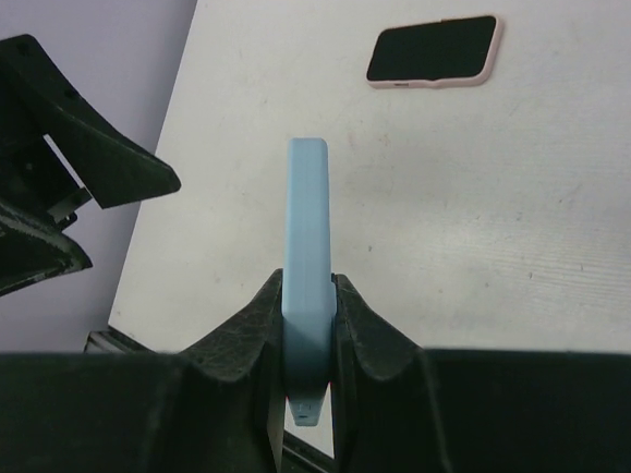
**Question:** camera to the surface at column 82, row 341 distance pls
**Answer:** Along the camera's viewing axis, the surface at column 82, row 341 is 82.0 cm out.

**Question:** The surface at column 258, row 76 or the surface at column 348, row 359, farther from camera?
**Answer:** Of the surface at column 258, row 76 and the surface at column 348, row 359, the more distant from the viewpoint is the surface at column 258, row 76.

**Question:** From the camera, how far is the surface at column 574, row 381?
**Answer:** The surface at column 574, row 381 appears at a camera distance of 3.3 cm.

